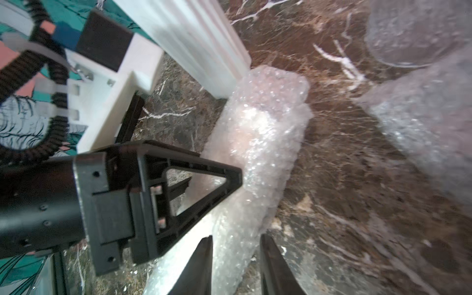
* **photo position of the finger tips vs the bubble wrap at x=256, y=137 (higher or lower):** lower
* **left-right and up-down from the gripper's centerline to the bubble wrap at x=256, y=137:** 18 mm right, 34 mm up
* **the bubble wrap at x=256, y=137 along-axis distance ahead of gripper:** 68 mm
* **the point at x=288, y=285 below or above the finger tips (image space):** below
